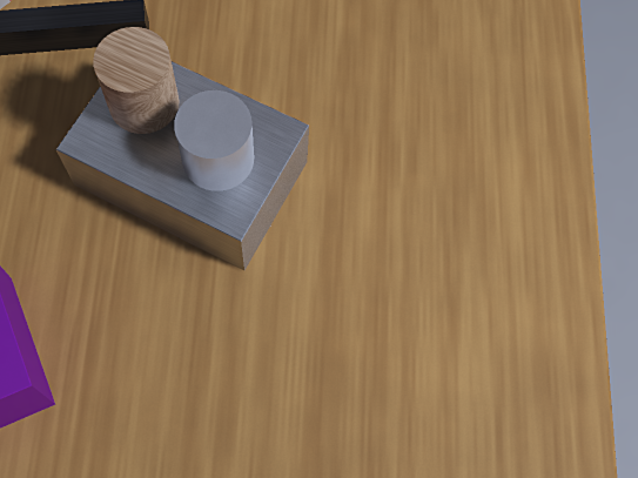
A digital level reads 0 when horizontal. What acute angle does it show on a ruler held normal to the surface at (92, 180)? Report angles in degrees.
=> 0
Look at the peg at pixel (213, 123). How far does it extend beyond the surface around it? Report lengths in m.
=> 0.040
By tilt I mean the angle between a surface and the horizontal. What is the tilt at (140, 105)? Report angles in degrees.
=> 90
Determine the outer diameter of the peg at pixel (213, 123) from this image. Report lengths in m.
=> 0.040
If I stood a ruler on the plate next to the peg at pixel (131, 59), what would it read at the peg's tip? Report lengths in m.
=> 0.046
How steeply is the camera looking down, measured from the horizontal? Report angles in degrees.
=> 69
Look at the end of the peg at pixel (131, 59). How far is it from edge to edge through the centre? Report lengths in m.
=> 0.040
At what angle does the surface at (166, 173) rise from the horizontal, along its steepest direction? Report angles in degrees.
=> 0
